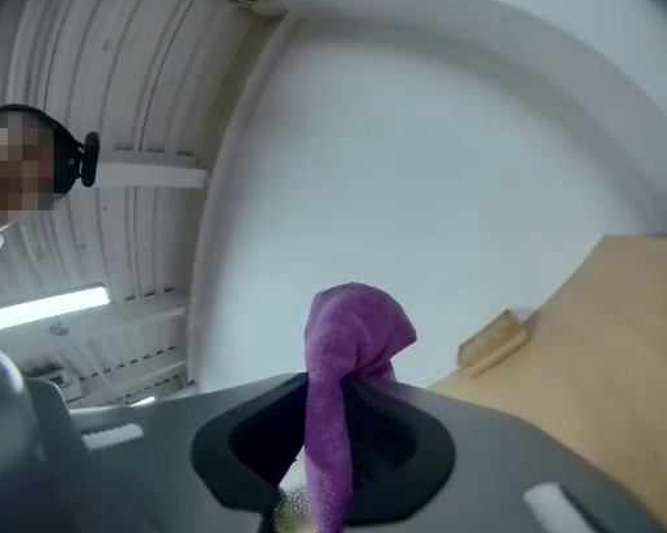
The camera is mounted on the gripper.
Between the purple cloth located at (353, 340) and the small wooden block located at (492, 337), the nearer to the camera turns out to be the purple cloth.
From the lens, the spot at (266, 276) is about 111.7 centimeters away.
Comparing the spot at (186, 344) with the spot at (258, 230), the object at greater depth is the spot at (186, 344).
